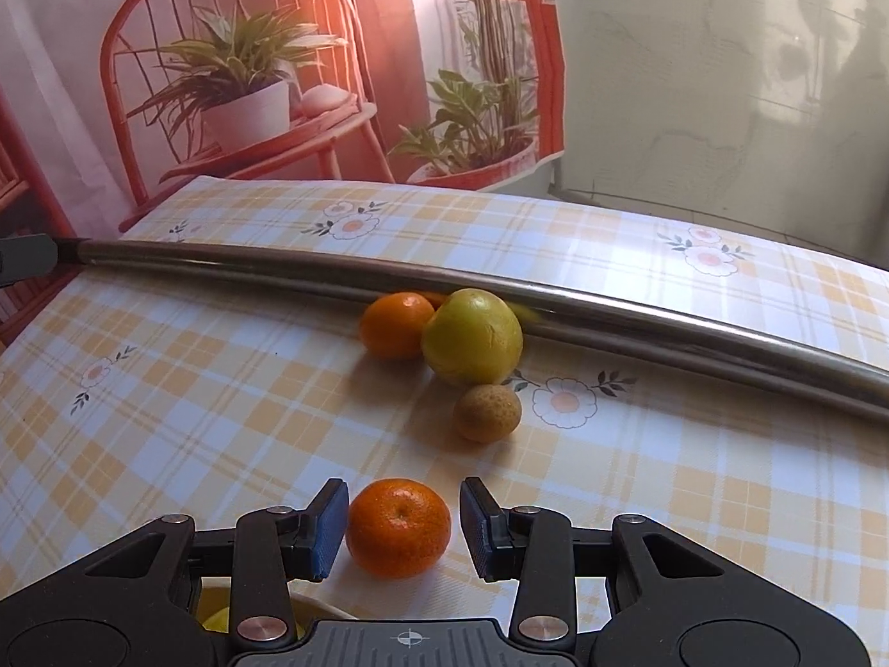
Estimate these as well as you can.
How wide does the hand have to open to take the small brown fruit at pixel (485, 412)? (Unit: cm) I'd put it at 3 cm.
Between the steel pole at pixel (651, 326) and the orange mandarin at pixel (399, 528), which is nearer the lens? Closer: the orange mandarin
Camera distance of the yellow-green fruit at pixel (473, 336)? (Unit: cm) Its depth is about 21 cm.
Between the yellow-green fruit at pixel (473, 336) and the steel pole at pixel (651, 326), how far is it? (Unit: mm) 88 mm
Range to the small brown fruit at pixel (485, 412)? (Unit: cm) It's roughly 20 cm from the lens.
